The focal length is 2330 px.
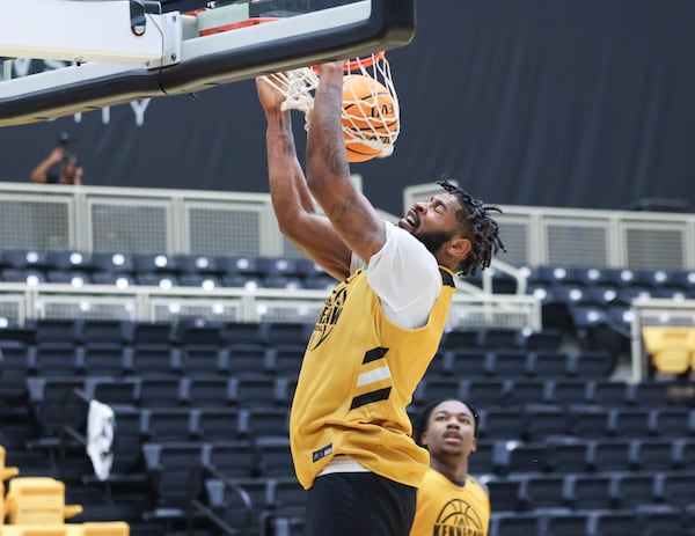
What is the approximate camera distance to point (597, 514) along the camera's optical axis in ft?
51.2

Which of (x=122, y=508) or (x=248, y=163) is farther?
(x=248, y=163)

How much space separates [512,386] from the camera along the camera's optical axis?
1873cm

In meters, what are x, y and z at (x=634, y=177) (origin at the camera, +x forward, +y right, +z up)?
(27.88, 3.43, 1.08)

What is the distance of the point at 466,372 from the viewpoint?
63.3ft

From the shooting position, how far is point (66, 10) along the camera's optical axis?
5.20m

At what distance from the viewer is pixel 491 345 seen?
2056 cm

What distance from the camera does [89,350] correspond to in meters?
17.1

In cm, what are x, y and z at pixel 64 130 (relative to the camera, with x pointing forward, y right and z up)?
(2354, -286, 139)

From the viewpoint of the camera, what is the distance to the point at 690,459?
18172 mm

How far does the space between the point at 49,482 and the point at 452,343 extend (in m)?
7.29

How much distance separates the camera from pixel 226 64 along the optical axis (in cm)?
516

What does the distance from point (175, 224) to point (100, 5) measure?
656 inches

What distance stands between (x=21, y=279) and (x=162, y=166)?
496 centimetres

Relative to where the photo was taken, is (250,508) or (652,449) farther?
(652,449)

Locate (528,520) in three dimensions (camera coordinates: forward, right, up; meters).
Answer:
(15.07, 1.17, -1.63)

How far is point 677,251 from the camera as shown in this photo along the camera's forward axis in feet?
83.8

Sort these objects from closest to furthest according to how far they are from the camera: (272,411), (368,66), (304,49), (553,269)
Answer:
(304,49) → (368,66) → (272,411) → (553,269)

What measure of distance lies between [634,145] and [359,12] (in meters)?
23.3

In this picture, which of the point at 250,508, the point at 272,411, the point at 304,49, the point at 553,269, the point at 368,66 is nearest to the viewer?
the point at 304,49

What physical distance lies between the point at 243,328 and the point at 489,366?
2108mm

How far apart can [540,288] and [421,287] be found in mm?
17207

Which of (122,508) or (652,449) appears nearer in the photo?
(122,508)
